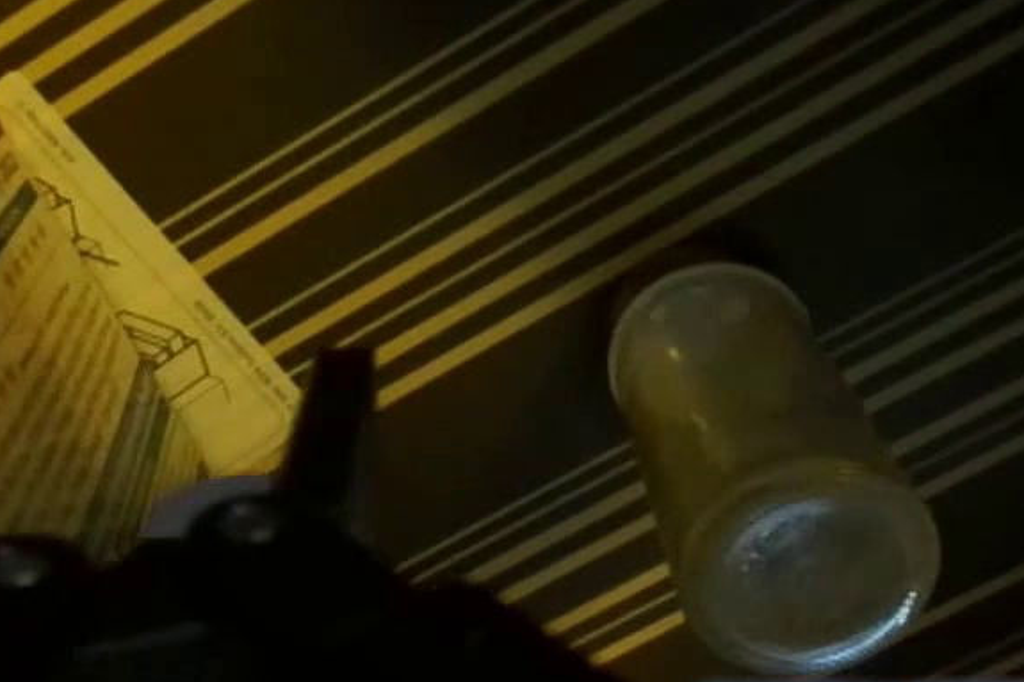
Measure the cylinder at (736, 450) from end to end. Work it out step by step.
Physical size ~ 8.6 cm
Opposite edges: (639, 289), (862, 656)
Size in pixels = sqrt((862 - 639)**2 + (656 - 289)**2) = 429 px
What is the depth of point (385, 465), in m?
0.302
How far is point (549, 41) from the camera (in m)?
0.265
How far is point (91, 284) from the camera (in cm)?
27.5
